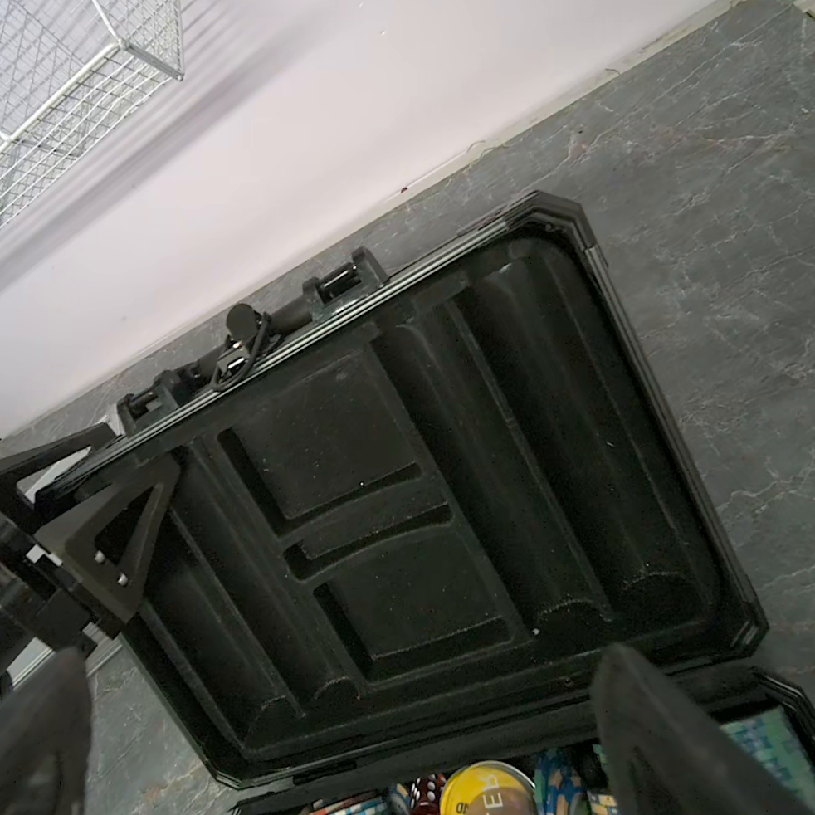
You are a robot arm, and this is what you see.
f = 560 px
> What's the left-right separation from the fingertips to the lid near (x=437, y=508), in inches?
1.7 in right
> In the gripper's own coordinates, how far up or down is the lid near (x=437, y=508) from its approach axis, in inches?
3.0 in down
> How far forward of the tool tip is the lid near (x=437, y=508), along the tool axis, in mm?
Approx. 136 mm
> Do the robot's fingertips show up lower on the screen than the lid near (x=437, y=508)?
Yes
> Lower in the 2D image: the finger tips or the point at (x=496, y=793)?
The point at (x=496, y=793)
